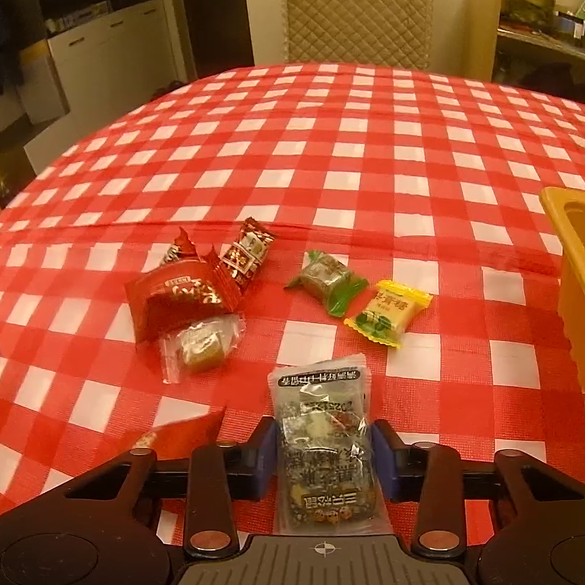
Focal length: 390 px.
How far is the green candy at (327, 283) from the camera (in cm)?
22.1
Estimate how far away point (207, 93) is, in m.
0.467
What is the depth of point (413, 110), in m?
0.385
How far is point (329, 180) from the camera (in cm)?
29.7
